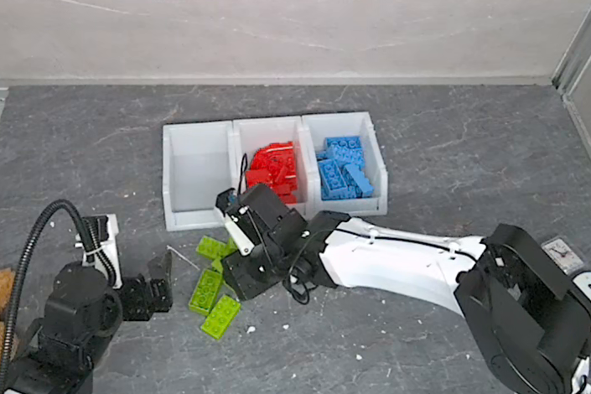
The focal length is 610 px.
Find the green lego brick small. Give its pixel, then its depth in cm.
(219, 324), 90.8 cm
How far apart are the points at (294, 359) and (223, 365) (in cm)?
10.3
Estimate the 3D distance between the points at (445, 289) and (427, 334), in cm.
39.8
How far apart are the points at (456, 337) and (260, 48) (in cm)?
63.0
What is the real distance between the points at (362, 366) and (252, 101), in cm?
54.1
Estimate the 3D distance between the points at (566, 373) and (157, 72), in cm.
93.1
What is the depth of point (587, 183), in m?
1.086
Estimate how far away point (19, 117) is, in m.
1.177
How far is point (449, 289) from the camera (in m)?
0.543
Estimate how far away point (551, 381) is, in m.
0.498
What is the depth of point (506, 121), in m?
1.178
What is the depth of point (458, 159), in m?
1.117
